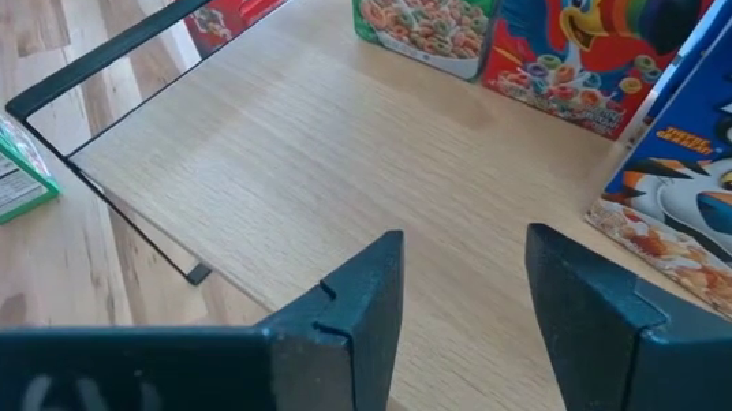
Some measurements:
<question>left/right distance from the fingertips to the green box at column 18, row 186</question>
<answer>About 11.8 inches to the left.</answer>
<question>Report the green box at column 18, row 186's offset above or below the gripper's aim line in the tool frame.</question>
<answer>It's 2.6 inches down in the gripper's frame.</answer>
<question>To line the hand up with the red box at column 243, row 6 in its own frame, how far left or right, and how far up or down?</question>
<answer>Go 5.4 inches to the left and 2.1 inches up.</answer>
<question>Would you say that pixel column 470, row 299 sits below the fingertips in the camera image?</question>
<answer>Yes.</answer>
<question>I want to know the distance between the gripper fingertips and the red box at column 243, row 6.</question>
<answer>Close to 10.8 inches.</answer>
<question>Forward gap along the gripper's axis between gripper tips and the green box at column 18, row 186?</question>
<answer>7.5 inches along the approach axis.</answer>
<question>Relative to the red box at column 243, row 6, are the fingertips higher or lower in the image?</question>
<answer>The fingertips are lower in the image.</answer>
